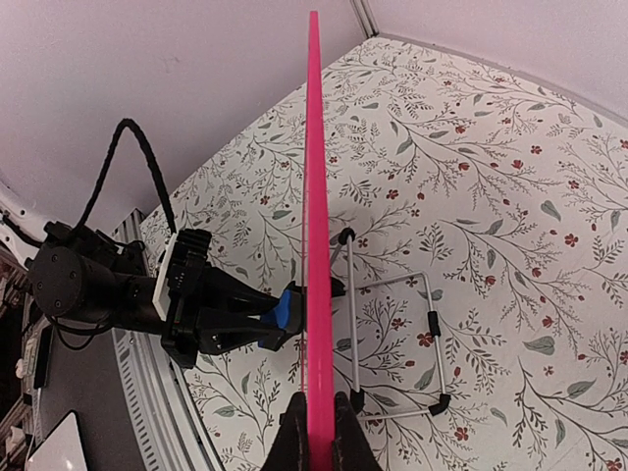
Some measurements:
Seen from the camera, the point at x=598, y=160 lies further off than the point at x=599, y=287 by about 6.5 cm.
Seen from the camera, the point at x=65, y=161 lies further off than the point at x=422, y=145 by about 10.0 cm.
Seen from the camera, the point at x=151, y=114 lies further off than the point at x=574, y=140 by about 26.4 cm.
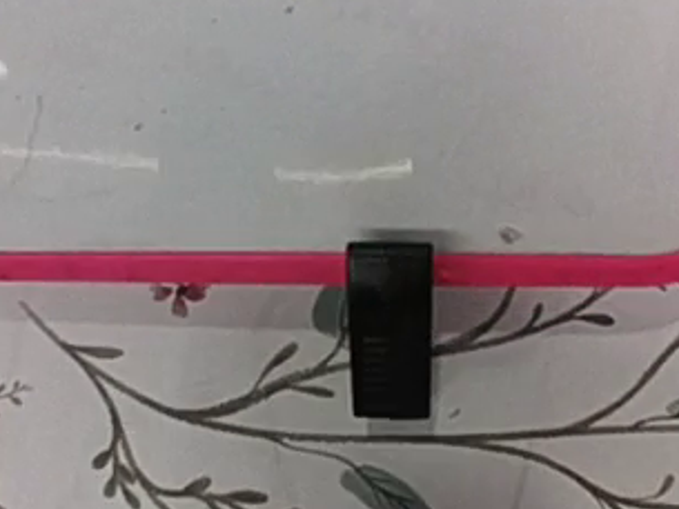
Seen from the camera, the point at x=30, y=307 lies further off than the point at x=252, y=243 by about 3.0 cm.
